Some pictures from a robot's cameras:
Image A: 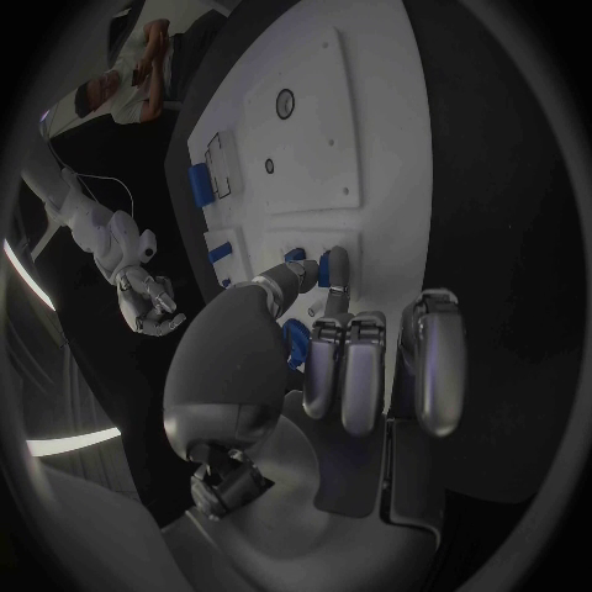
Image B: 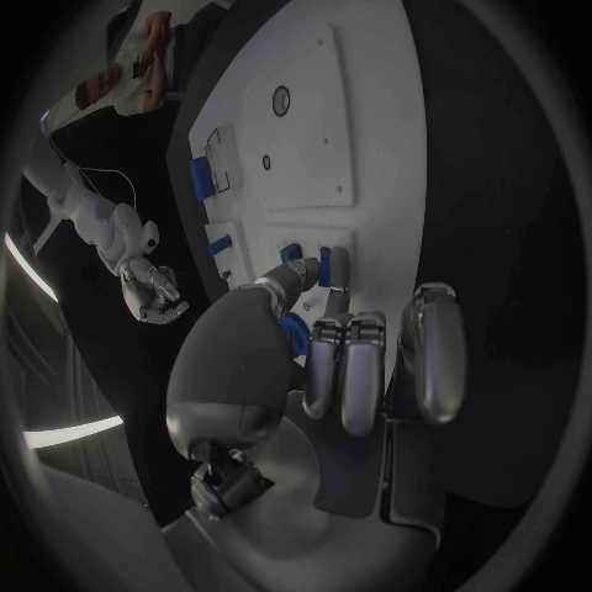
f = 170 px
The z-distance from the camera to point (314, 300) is 194 mm.
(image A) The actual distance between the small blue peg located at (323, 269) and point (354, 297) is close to 35 mm.
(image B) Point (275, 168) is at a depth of 144 mm.
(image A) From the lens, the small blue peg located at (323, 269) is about 138 mm away.
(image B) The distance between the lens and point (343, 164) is 102 mm.
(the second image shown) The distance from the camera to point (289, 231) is 169 mm.
